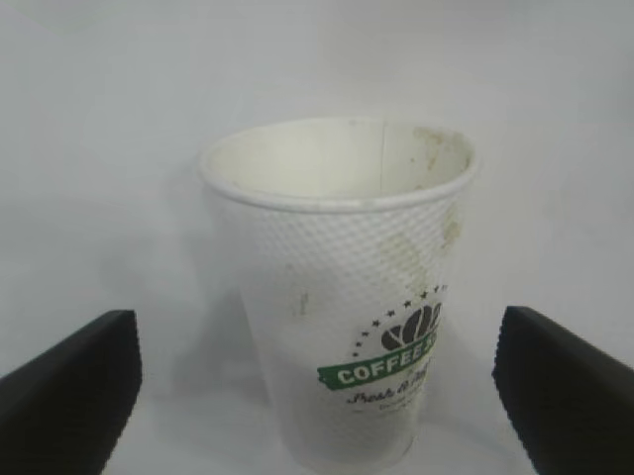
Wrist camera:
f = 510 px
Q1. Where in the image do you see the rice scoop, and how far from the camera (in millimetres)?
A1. rice scoop not visible

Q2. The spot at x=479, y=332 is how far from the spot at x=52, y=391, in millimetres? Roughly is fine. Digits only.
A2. 187

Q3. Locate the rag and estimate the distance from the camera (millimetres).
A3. rag not visible

